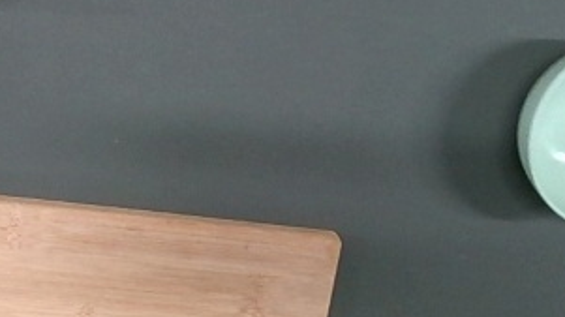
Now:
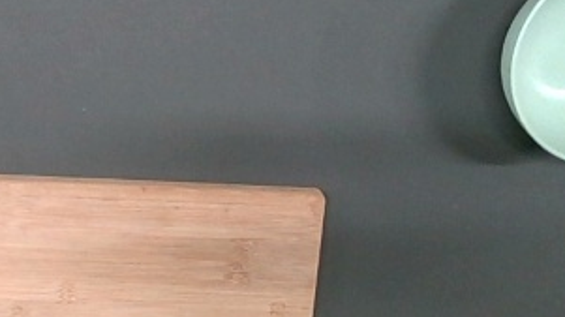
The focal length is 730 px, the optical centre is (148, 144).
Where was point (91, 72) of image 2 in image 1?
[126, 106]
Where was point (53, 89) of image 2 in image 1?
[88, 120]
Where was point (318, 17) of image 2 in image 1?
[348, 70]
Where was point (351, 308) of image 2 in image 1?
out of view
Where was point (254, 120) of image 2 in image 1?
[279, 163]
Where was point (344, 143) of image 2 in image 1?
[363, 190]
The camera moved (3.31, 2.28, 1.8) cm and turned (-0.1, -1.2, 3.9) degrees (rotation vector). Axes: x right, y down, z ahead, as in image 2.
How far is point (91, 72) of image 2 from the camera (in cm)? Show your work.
Same point in image 1: (126, 106)
Lens distortion: small
Without the rotation = (126, 106) rotated by (0.1, 1.2, -3.9) degrees = (139, 106)
Parallax in x = 139 − 91 = 48 px
Pixels from centre = 139 − 148 = -9 px
Depth = (focal length × move right − pixels from centre × move ahead) / parallax = (730 × 3.31 − (-9) × 1.8) / 48 = (2416.3 − (-16.2)) / 48 = 2432.5 / 48 = 50.7 cm
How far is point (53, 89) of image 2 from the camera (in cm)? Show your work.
Same point in image 1: (88, 120)
Lens distortion: small
Without the rotation = (88, 120) rotated by (0.1, 1.2, -3.9) degrees = (102, 122)
Parallax in x = 102 − 53 = 49 px
Pixels from centre = 102 − 148 = -46 px
Depth = (focal length × move right − pixels from centre × move ahead) / parallax = (730 × 3.31 − (-46) × 1.8) / 49 = (2416.3 − (-82.8)) / 49 = 2499.1 / 49 = 51.0 cm
